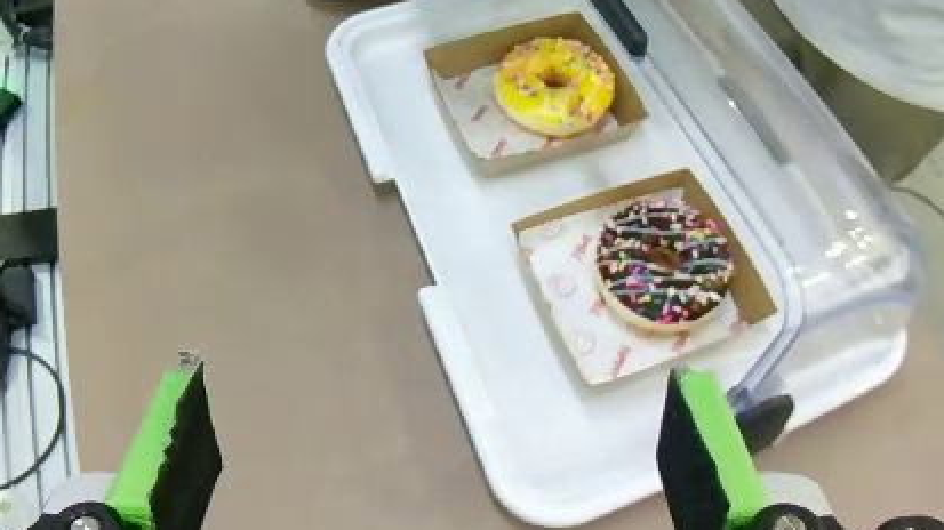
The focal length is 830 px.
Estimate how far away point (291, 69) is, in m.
0.720
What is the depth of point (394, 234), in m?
0.606
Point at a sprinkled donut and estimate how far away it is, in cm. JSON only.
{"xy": [664, 257], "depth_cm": 52.6}
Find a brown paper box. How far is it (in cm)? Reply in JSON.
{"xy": [485, 49], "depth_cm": 68.5}
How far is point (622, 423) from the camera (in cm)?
49.2
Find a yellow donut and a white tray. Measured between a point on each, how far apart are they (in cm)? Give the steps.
Yellow donut: pixel (552, 83), depth: about 65.3 cm
White tray: pixel (563, 444), depth: about 48.7 cm
Difference across the image: about 23.8 cm
Depth difference = 65.3 - 48.7 = 16.6 cm
Distance = sqrt(difference across the image^2 + depth difference^2) = sqrt(23.8^2 + 16.6^2) = 29.0 cm
